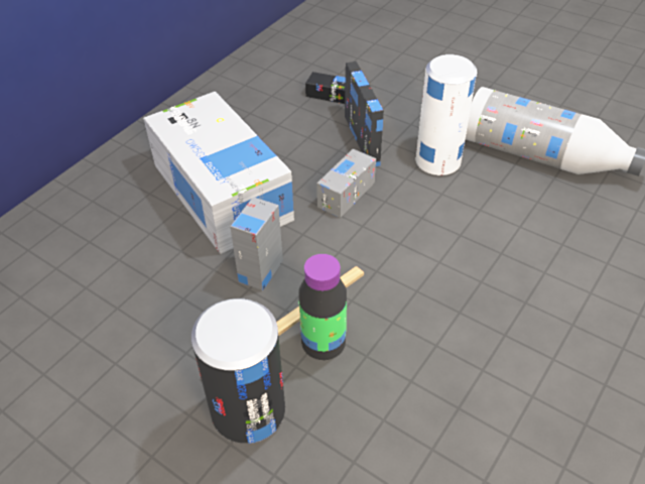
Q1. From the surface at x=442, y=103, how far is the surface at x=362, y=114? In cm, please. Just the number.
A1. 10.8

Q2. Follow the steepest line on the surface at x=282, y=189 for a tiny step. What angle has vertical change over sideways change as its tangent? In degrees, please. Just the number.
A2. 90

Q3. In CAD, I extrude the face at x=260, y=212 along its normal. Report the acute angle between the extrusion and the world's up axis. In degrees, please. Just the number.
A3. 0

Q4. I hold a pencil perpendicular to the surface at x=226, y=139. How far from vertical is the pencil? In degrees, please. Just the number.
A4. 0

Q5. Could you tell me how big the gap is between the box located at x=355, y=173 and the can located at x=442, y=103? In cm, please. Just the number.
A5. 5.8

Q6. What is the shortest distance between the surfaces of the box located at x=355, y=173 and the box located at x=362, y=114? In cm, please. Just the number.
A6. 1.9

